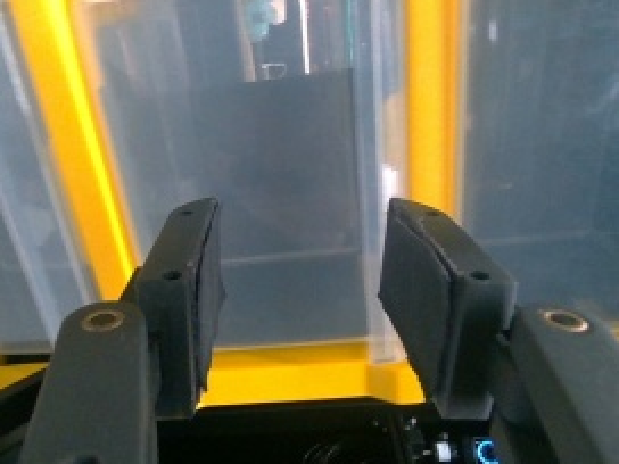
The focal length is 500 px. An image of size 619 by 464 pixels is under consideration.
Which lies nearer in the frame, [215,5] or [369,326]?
[215,5]

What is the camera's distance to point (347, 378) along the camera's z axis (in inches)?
6.29

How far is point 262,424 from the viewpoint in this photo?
126.1 cm

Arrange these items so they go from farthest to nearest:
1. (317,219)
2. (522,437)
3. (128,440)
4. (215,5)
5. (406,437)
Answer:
1. (406,437)
2. (317,219)
3. (215,5)
4. (522,437)
5. (128,440)

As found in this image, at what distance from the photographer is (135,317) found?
6.9 centimetres

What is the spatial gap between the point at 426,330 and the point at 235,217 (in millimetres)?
76

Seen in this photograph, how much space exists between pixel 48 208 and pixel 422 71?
0.347ft

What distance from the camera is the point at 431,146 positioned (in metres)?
0.132

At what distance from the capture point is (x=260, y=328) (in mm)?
162

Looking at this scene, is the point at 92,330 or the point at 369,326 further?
the point at 369,326

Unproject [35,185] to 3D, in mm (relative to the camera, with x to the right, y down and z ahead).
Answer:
(-75, -13, 128)

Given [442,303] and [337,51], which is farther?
[337,51]

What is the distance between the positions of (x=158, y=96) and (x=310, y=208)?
5.3 cm

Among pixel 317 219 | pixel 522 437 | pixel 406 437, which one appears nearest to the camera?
pixel 522 437

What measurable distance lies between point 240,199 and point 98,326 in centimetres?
8.0

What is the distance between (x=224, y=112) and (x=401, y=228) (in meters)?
0.062

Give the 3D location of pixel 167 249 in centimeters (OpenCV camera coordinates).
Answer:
(-2.5, 0.3, 8.5)

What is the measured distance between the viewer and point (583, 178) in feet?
0.508

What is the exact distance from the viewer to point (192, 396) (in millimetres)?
78

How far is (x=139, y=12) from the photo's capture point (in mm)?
120

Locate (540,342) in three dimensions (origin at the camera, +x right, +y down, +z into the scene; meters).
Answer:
(0.030, 0.014, 0.068)

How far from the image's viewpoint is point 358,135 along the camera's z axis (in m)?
0.134
